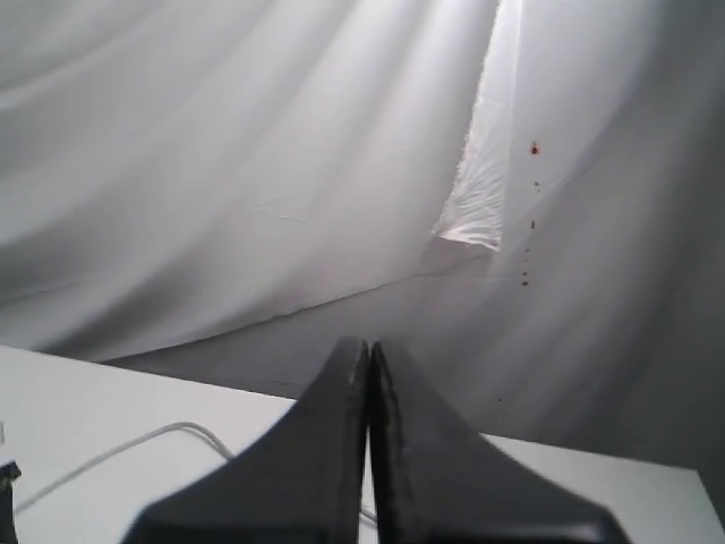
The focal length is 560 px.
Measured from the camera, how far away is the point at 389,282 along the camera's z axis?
1081 millimetres

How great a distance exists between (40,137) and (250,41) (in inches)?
18.30

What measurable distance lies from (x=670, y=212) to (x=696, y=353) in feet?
0.866

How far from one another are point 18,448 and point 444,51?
85.9cm

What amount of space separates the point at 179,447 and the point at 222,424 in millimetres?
70

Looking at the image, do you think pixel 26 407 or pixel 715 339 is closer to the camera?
pixel 26 407

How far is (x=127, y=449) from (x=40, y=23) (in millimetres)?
750

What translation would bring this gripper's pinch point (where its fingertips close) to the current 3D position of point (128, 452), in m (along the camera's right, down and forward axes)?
(-0.315, 0.240, 0.640)

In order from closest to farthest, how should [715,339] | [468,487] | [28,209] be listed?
[468,487] → [715,339] → [28,209]

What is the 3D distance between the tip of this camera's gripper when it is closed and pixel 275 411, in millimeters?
781

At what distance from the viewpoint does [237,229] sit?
3.621 feet

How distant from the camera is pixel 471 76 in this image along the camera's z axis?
0.923 metres

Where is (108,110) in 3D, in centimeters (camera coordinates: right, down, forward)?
(-47.3, -26.0, 105.2)

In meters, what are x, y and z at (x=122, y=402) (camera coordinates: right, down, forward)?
(-0.366, 0.235, 0.864)

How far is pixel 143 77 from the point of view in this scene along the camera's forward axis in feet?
3.334

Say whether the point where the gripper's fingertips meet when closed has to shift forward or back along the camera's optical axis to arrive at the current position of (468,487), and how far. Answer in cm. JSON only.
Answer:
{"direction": "back", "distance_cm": 5.8}

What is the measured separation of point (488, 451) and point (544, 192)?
976 millimetres

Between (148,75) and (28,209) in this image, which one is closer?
(148,75)

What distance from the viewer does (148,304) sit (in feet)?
3.860

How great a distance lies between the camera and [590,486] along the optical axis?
2.405 feet

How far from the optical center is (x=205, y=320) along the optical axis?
117.5cm

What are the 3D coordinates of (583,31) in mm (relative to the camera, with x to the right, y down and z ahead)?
(355, -348, 899)

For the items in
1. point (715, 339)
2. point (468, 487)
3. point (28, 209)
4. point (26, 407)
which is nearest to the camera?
point (468, 487)

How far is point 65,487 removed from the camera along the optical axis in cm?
69.5

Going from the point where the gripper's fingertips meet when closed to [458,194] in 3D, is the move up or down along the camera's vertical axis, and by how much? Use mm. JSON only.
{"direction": "up", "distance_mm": 127}

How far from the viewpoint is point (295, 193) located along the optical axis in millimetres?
1060

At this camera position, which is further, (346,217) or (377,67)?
(346,217)
